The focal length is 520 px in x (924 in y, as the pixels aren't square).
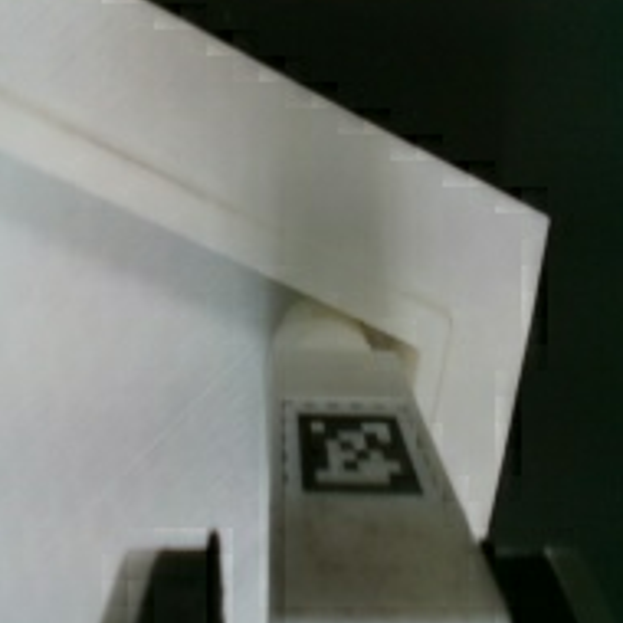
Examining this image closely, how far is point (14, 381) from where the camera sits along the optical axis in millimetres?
150

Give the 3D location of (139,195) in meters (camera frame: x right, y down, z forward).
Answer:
(-0.040, -0.015, 0.121)

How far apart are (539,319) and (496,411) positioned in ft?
0.127

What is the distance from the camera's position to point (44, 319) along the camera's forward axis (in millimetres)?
148

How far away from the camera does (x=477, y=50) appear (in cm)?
15.2

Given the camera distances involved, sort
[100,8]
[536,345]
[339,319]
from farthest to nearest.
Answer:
[536,345] → [339,319] → [100,8]

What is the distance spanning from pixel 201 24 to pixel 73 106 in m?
0.040

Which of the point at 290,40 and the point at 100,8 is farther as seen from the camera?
the point at 290,40

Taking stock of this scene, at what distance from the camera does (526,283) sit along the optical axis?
0.436ft

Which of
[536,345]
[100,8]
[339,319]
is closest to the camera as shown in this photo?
[100,8]

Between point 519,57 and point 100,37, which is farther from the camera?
point 519,57

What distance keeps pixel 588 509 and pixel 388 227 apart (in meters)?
0.101

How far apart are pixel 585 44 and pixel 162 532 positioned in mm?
152

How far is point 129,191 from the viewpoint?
121mm

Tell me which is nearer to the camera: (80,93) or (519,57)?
(80,93)

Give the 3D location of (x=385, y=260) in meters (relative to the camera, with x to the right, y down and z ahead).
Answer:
(0.018, -0.007, 0.129)

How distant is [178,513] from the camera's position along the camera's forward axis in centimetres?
15.8

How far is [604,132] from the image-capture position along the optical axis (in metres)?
0.159

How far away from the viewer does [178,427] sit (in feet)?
0.509

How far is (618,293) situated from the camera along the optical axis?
0.544 feet

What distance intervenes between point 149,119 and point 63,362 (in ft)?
0.185

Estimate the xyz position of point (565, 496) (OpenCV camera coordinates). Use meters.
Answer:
(0.085, 0.035, 0.173)

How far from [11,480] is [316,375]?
103 mm
